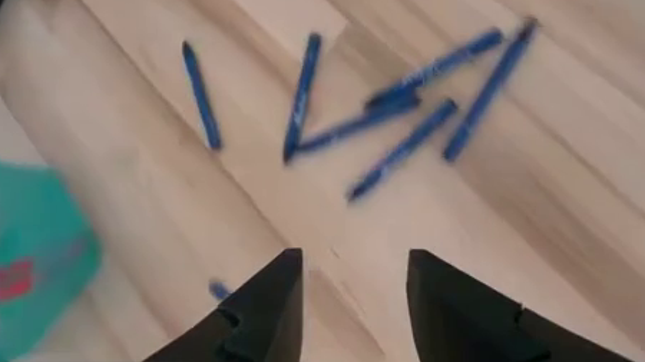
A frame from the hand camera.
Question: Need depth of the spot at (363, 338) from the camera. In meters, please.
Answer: 0.296 meters

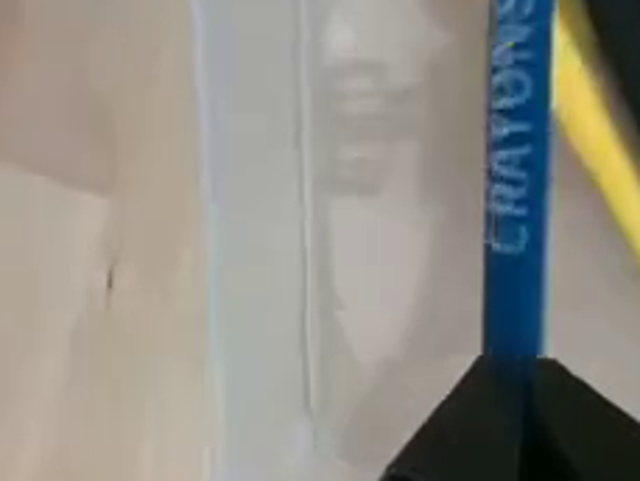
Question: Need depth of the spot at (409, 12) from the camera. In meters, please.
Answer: 0.200 meters

